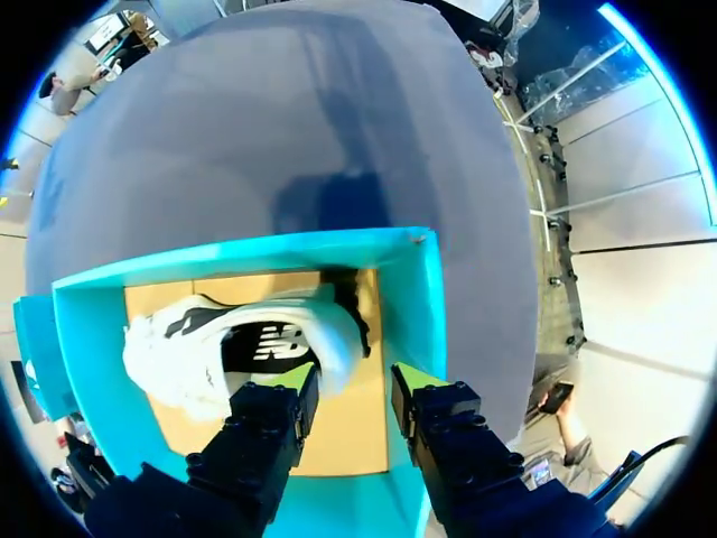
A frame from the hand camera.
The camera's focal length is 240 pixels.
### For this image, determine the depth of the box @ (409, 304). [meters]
Approximately 0.142 m.

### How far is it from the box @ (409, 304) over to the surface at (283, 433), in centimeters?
Approximately 10.4 cm.

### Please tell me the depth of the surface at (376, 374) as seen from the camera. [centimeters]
Approximately 24.8 cm.

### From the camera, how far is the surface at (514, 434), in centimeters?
Approximately 27.0 cm.

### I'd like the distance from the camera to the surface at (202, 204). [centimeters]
Approximately 23.4 cm.

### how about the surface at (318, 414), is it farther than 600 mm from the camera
Nope.

